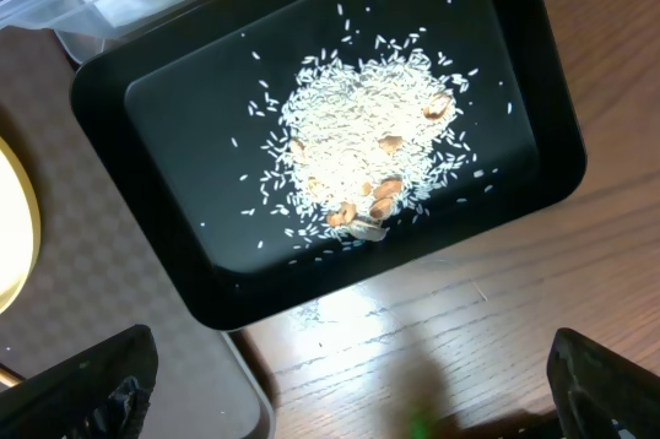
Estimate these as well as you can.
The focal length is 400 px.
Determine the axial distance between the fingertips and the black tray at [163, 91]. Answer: Approx. 20.2 cm.
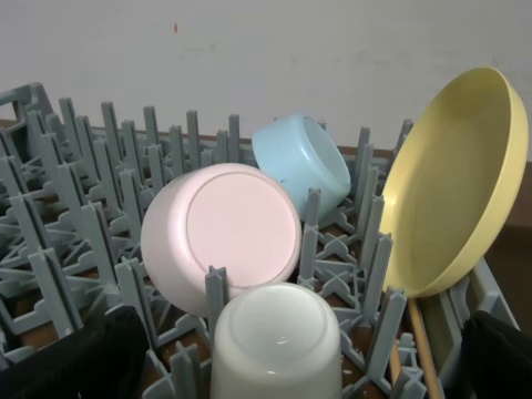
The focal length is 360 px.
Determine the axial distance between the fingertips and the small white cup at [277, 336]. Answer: Approx. 4.3 cm.
